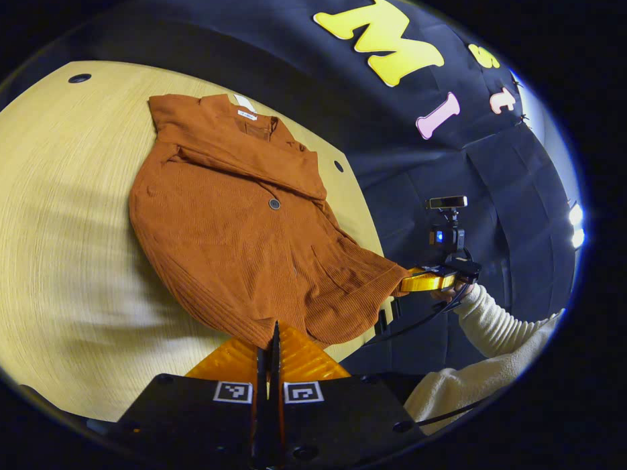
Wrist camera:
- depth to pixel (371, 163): 729 mm
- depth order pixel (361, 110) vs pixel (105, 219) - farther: Pixel (361, 110)
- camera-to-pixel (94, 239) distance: 114 mm
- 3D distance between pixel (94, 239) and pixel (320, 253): 299 mm
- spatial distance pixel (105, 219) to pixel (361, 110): 604 mm
